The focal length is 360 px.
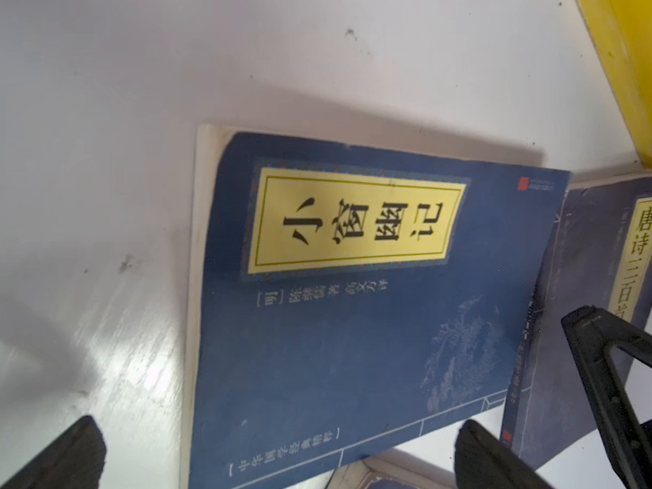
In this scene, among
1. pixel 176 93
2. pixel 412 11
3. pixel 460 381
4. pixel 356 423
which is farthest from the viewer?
pixel 460 381

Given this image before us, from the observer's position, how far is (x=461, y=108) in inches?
6.29

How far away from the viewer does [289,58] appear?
11.1 centimetres

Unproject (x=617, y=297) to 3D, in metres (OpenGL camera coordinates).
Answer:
(0.194, -0.032, -0.278)

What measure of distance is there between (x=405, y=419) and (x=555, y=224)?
0.125m

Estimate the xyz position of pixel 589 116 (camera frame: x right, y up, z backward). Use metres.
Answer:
(0.145, 0.068, -0.222)

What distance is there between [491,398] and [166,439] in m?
0.171

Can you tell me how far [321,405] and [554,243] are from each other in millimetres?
155

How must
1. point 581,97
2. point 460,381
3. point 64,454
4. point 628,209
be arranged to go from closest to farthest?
1. point 64,454
2. point 460,381
3. point 581,97
4. point 628,209

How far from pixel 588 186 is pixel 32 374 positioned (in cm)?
26.7

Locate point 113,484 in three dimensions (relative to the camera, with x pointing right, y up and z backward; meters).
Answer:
(-0.071, -0.074, -0.115)

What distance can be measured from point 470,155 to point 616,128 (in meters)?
0.137

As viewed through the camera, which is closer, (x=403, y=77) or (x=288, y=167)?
(x=288, y=167)

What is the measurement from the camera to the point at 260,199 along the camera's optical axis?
0.106 meters

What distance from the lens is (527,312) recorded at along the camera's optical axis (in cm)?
21.0

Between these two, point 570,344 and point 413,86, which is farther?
point 570,344

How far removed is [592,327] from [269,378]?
15.3 centimetres

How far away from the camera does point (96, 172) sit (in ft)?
0.293

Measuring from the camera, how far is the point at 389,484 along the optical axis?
181 mm

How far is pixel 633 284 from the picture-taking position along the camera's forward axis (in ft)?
0.933

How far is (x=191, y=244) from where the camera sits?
0.359 ft

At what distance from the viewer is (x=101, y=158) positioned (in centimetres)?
8.9

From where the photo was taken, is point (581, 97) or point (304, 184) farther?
point (581, 97)
